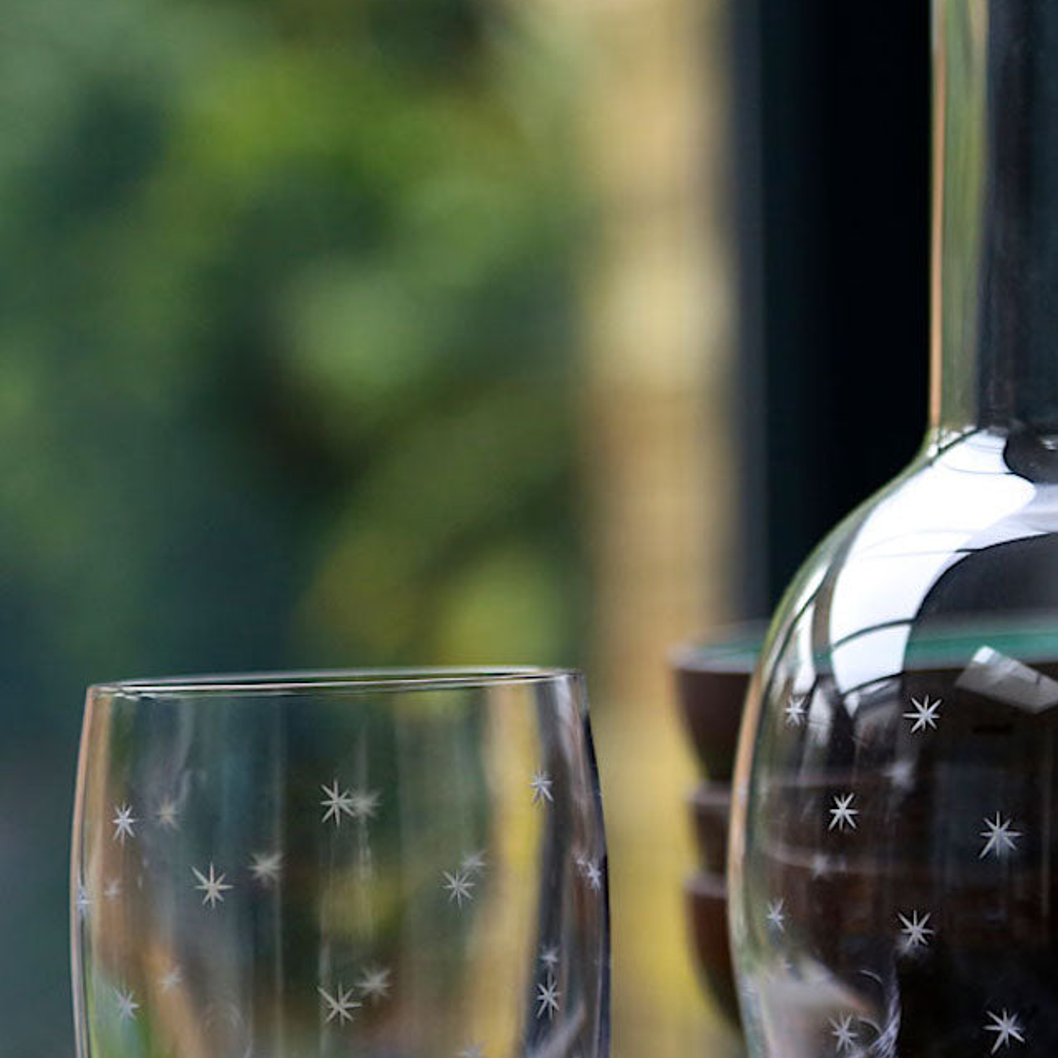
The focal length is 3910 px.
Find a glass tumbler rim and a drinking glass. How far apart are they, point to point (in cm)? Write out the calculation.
Glass tumbler rim: at (332, 684), depth ≈ 51.0 cm
Drinking glass: at (340, 987), depth ≈ 50.0 cm
Offset across the image ≈ 3.9 cm
Depth offset = 51.0 − 50.0 = 1.0 cm
Distance = √(offset across the image² + depth offset²) = √(3.9² + 1.0²) = 4.0 cm
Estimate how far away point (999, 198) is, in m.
0.550
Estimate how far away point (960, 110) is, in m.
0.553
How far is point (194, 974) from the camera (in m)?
0.505
